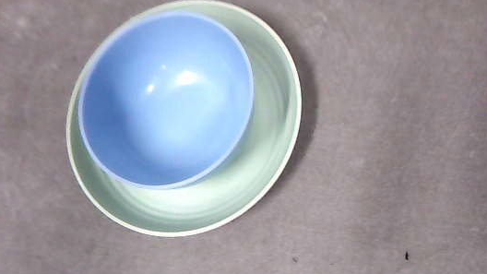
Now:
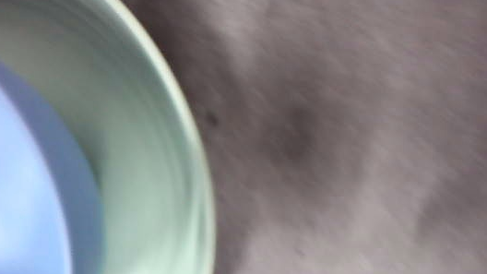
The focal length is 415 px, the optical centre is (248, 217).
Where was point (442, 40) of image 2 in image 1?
[397, 38]
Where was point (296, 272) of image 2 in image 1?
[338, 145]
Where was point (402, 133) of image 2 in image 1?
[384, 76]
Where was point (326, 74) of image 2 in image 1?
[348, 55]
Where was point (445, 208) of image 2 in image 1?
[408, 106]
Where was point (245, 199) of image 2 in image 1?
[311, 112]
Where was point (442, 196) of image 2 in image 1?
[406, 101]
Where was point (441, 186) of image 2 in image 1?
[405, 97]
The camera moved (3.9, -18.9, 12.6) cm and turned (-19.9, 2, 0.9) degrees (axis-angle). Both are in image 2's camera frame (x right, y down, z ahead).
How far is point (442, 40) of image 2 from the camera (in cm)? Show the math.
Match in image 1: (397, 38)
Lens distortion: small
With the camera's turn undone = (397, 38) rotated by (19.9, -2, -0.9) degrees = (412, -172)
Shift in y = -172 - 40 = -212 px
Pixels from centre = -172 - 217 = -389 px
Depth = (focal length × move down - pixels from centre × move ahead) / shift = (415 × (-18.9) - (-389) × 12.6) / (-212) = (-7843.5 - (-4901.4)) / (-212) = -2942.1 / (-212) = 13.9 cm
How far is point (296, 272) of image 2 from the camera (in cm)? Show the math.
Match in image 1: (338, 145)
Lens distortion: small
With the camera's turn undone = (338, 145) rotated by (19.9, -2, -0.9) degrees = (331, -20)
Shift in y = -20 - 272 = -292 px
Pixels from centre = -20 - 217 = -237 px
Depth = (focal length × move down - pixels from centre × move ahead) / shift = (415 × (-18.9) - (-237) × 12.6) / (-292) = (-7843.5 - (-2986.2)) / (-292) = -4857.3 / (-292) = 16.6 cm
